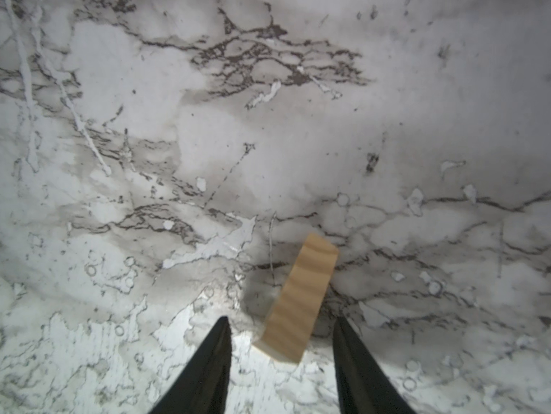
Exercise: find the lateral displacement from the fingertips to the tan wood block @ 300,300. (in m) Return JSON. Count right as positive.
Answer:
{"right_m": 0.007}
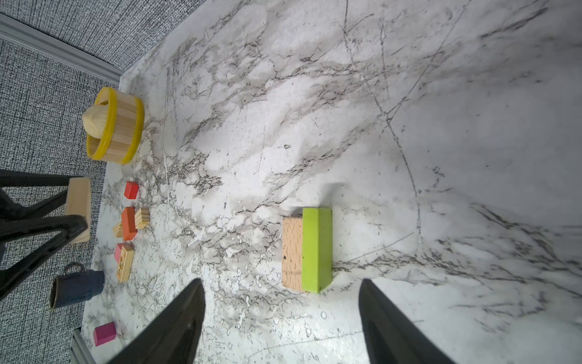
Exercise: find the lateral displacement from the fingertips to the plain wood block @ 292,252. (in m) Return JSON. Count right as positive.
Answer:
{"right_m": 0.010}
